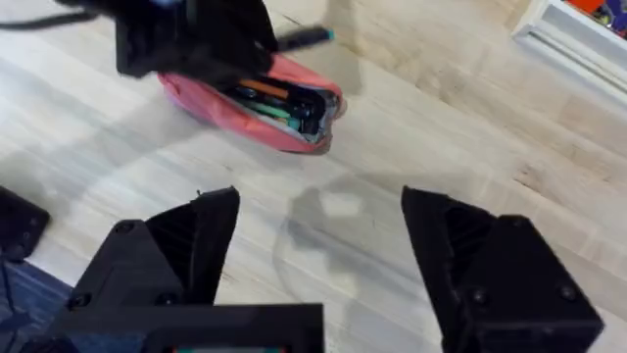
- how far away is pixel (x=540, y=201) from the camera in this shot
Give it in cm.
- ~46 centimeters
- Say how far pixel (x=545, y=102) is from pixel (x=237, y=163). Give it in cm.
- ~41 centimeters
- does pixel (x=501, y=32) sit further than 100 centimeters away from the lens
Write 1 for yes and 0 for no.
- 0
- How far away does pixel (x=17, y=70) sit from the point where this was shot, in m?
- ~0.48 meters
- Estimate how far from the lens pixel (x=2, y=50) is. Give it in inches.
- ~19 inches
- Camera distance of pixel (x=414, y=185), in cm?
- ~47 centimeters
